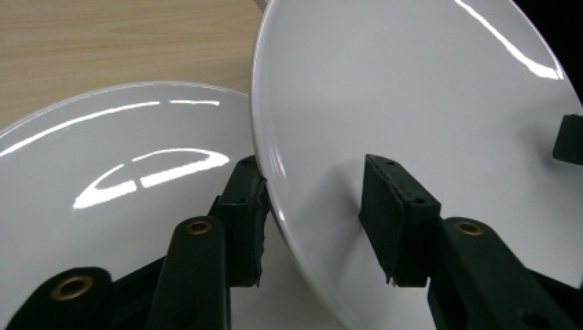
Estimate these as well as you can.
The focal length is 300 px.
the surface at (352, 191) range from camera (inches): 3.8
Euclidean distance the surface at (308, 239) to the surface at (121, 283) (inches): 1.8
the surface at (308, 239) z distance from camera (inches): 3.3
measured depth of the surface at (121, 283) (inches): 2.4
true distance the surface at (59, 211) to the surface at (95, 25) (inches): 5.3
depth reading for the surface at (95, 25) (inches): 7.8
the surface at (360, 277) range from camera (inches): 3.3
